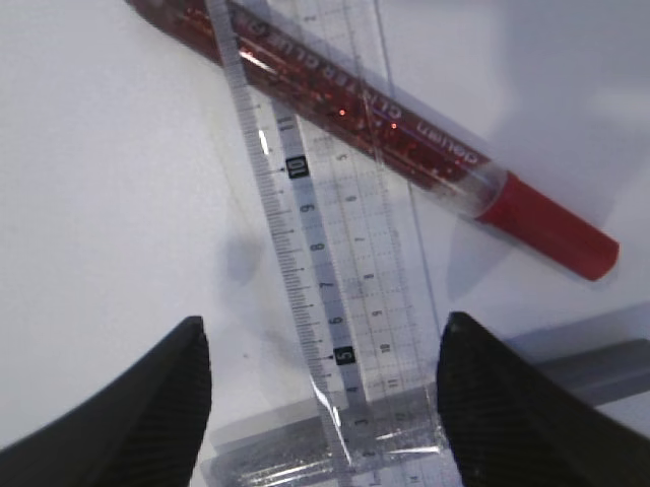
<question>How far the fingers are from the silver glitter glue pen at (306, 446), in centimeters?</question>
<answer>4 centimeters</answer>
